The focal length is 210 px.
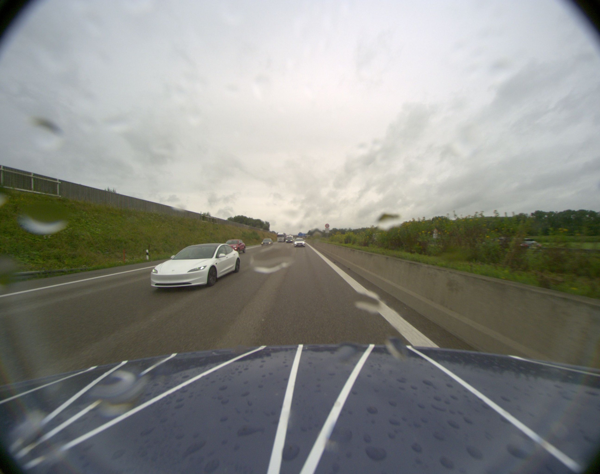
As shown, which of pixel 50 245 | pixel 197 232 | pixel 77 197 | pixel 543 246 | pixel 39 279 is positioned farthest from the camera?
pixel 197 232

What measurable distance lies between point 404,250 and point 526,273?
4.93 metres

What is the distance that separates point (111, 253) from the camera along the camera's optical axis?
61.1 feet

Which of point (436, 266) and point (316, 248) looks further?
point (316, 248)

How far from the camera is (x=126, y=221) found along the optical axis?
2634 cm

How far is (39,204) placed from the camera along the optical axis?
60.3 ft

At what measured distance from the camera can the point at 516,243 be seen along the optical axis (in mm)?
4635

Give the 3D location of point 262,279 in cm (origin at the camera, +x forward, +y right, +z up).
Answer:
(859, -157, -163)

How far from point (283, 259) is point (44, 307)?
12.0m

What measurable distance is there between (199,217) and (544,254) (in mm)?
57467

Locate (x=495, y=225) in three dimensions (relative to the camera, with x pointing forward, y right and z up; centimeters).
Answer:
(501, 462, 32)

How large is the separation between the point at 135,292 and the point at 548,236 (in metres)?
10.7

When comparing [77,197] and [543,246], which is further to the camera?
[77,197]

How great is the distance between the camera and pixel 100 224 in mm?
22162

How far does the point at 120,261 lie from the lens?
15.6 metres

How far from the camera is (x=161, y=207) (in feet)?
126

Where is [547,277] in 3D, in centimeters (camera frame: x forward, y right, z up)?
(371, 434, -67)

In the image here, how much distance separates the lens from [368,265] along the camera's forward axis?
7.40 meters

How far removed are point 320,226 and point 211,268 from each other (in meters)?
31.4

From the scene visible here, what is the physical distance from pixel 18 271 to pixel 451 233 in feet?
68.6

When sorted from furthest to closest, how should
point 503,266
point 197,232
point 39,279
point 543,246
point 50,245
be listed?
point 197,232
point 50,245
point 39,279
point 503,266
point 543,246

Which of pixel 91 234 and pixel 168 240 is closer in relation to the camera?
pixel 91 234

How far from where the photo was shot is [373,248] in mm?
12119
